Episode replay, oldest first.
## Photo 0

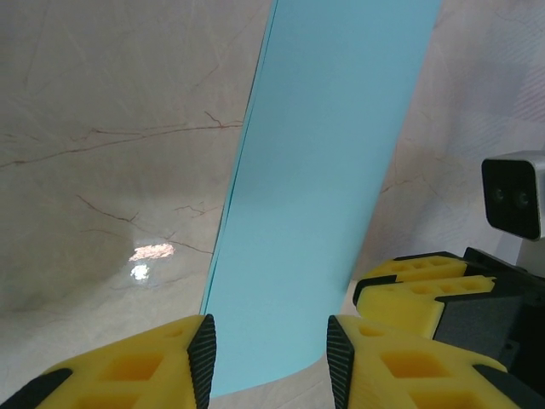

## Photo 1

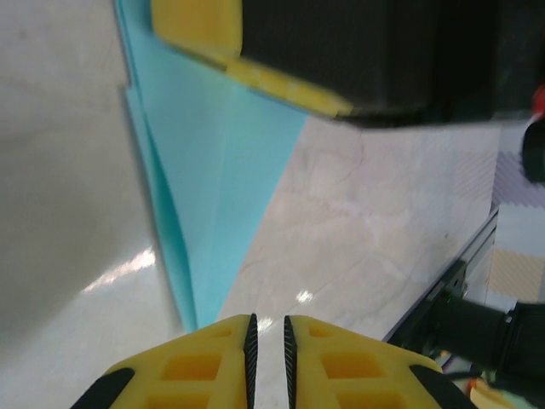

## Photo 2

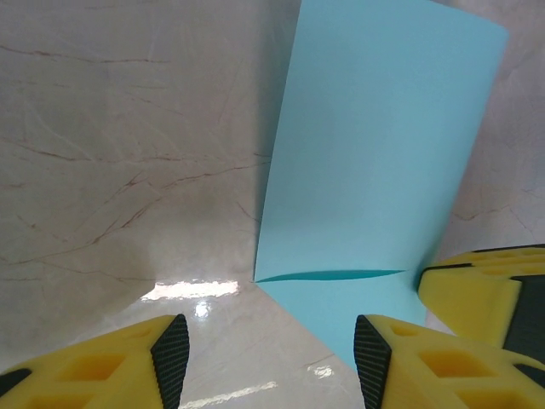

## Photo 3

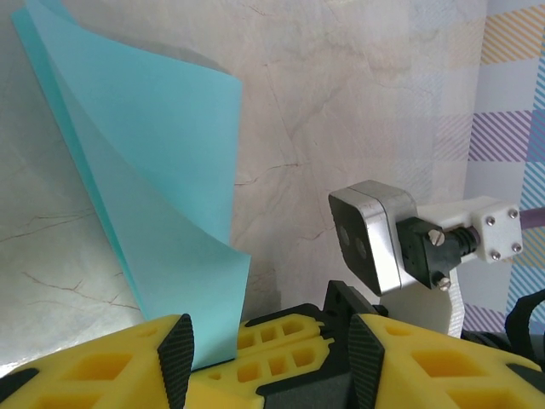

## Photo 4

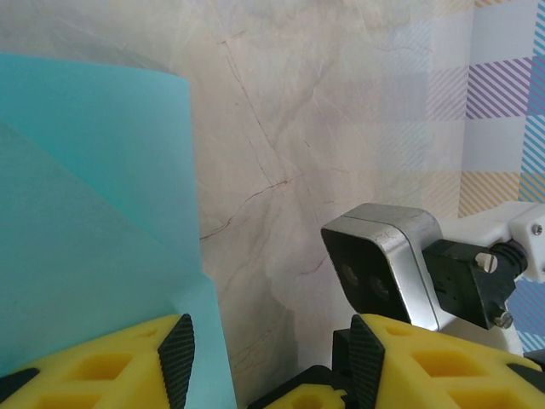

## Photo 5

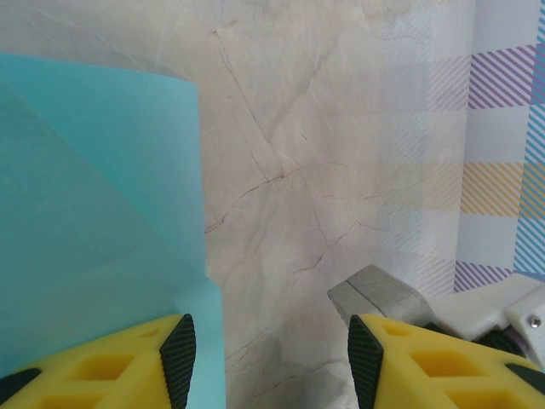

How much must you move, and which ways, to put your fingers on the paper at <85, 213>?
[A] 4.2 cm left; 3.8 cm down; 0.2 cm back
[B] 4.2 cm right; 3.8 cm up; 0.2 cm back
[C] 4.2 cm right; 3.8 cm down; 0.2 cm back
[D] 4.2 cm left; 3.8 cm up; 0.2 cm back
D
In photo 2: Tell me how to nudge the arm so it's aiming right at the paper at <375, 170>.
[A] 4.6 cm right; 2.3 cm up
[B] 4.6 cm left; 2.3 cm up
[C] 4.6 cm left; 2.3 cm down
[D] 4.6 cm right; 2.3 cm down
A
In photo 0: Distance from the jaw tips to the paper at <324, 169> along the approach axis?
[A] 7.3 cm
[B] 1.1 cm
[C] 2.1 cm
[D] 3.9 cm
A
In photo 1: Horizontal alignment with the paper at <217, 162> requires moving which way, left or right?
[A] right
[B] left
B
